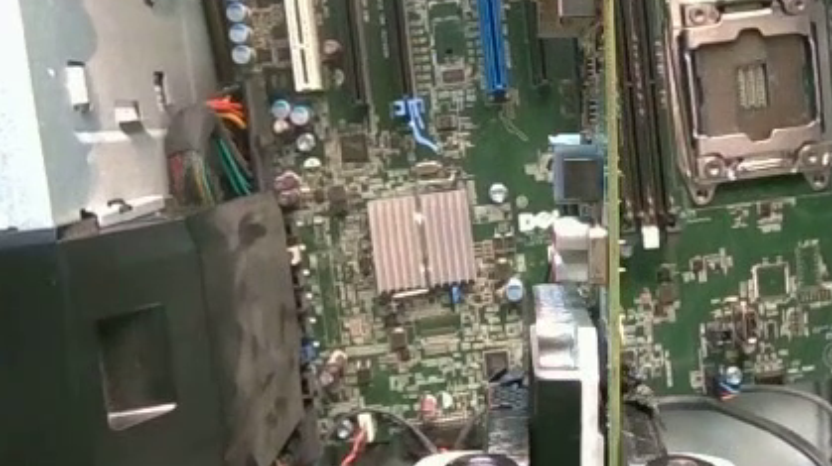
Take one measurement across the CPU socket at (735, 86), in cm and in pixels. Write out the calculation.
True size ~ 7.4 cm
Opposite edges: (675, 92), (831, 78)
Size in pixels = sqrt((831 - 675)**2 + (92 - 78)**2) = 157 px
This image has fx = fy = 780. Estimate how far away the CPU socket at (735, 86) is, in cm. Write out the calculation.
Depth = focal length * true size / size in pixels = 780 * 7.4 / 157 = 36.8 cm
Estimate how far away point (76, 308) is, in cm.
20.4
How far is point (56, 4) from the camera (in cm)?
21.8
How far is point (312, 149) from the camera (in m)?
0.35
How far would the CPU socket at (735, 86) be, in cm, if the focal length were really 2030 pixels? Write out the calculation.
Depth = focal length * true size / size in pixels = 2030 * 7.4 / 157 = 95.7 cm
